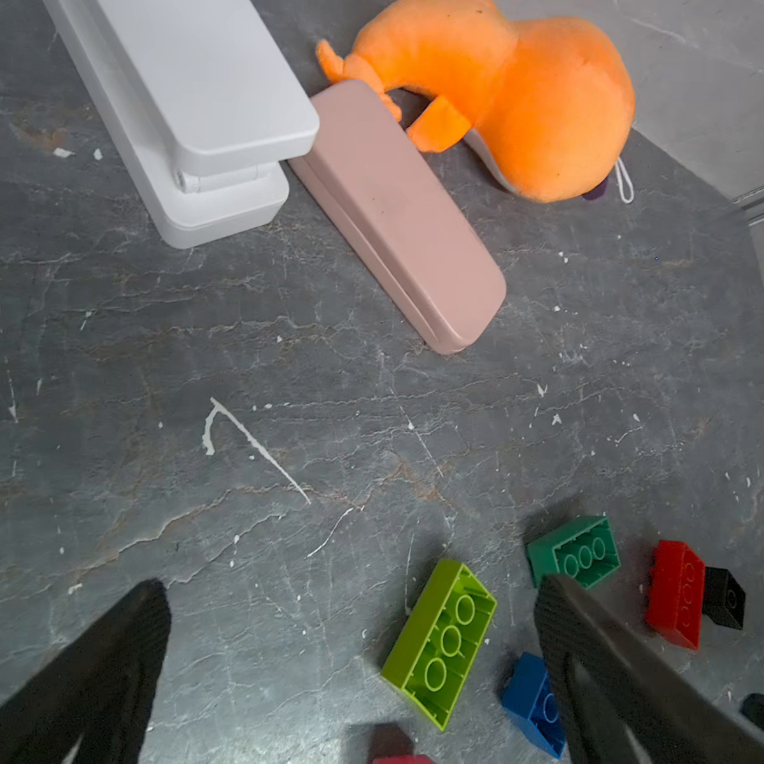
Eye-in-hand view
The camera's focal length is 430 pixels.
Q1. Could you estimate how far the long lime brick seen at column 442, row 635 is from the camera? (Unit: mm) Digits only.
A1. 213

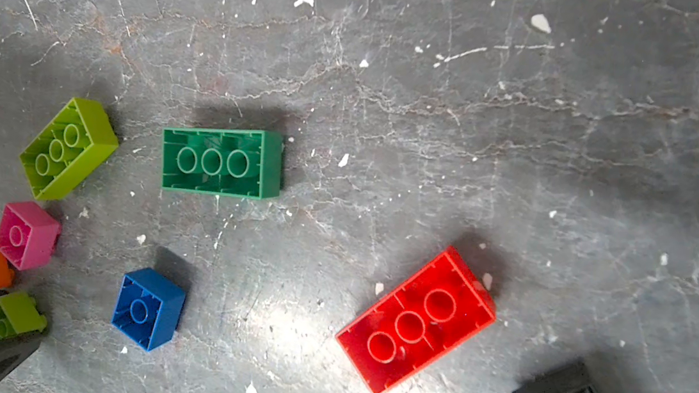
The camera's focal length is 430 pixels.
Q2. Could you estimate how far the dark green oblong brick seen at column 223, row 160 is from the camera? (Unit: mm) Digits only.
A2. 224

